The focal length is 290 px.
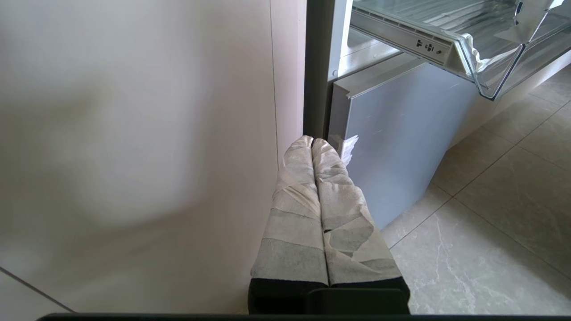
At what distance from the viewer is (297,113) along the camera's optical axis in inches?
22.25

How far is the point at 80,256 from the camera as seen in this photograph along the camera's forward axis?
1.530 ft

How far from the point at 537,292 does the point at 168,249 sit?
121.5 centimetres

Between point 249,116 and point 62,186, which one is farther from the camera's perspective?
point 249,116

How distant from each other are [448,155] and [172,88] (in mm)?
1394

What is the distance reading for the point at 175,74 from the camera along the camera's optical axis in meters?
0.37

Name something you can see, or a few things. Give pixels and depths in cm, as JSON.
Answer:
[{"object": "tiled floor", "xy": [490, 232], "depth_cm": 115.1}, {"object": "white cabinet panel", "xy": [133, 133], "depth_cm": 39.0}]

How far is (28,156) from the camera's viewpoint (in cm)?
33.7

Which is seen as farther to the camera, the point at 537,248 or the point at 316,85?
the point at 537,248

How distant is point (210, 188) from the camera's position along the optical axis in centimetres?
54.7

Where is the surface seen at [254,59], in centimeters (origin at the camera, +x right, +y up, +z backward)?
(-3.9, 15.0, -43.1)

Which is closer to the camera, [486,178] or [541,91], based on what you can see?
[486,178]

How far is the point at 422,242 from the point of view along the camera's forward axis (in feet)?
3.70

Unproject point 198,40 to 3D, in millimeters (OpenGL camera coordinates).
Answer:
(-102, 150, -365)

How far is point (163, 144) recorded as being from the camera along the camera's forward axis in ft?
1.40

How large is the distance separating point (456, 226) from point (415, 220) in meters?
0.16

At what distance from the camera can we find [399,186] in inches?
37.14

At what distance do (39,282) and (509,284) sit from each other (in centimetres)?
132.1
